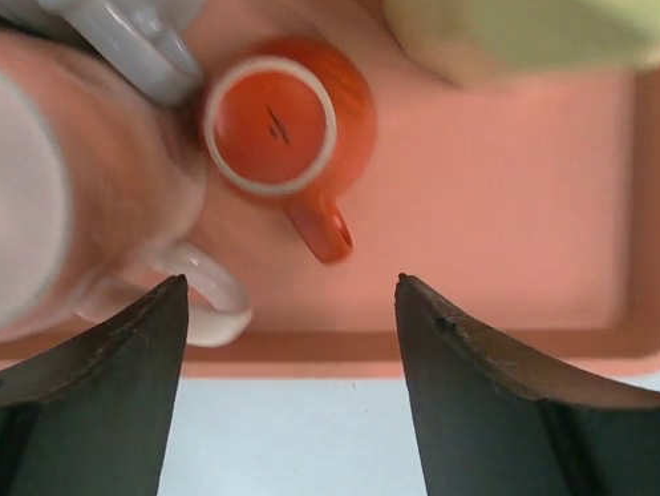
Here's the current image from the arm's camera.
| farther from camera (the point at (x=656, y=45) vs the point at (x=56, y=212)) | The point at (x=56, y=212) |
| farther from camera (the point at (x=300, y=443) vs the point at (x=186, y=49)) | The point at (x=300, y=443) |
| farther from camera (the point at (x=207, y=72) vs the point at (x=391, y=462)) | The point at (x=391, y=462) |
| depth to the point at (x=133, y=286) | 149 millimetres |
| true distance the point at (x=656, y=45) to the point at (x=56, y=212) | 128 millimetres |
